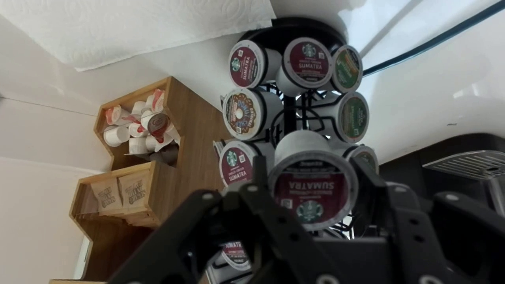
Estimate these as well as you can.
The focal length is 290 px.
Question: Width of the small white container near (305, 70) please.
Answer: 4.9 centimeters.

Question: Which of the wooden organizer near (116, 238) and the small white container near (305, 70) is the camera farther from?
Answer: The wooden organizer.

